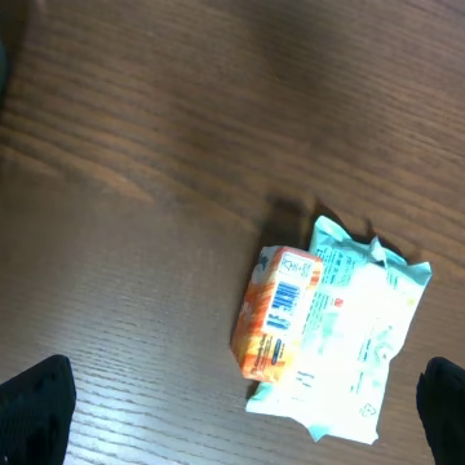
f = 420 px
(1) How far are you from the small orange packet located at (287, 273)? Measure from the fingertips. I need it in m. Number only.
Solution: 0.14
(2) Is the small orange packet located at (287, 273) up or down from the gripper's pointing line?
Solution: down
